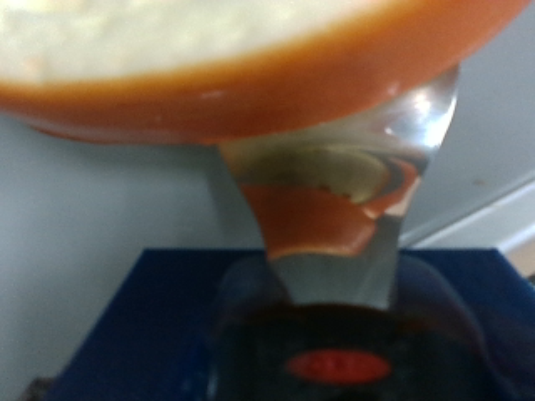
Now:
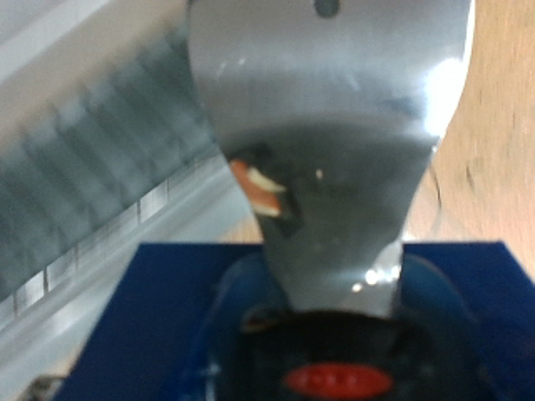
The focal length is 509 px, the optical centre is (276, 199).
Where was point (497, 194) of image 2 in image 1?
out of view
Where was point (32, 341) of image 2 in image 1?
out of view
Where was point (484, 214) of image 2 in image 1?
out of view
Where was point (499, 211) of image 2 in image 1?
out of view
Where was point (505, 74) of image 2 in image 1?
out of view
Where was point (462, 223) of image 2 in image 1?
out of view
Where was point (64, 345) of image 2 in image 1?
out of view
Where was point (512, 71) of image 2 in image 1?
out of view
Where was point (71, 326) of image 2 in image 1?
out of view
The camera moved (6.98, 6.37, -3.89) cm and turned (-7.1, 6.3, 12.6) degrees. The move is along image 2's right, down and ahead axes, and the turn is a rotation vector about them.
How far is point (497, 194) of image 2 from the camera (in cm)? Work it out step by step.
In image 1: out of view, so can't triangulate
Depth by eye ≈ 36.9 cm
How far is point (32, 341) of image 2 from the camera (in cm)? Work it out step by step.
In image 1: out of view, so can't triangulate
Depth by eye ≈ 29.2 cm
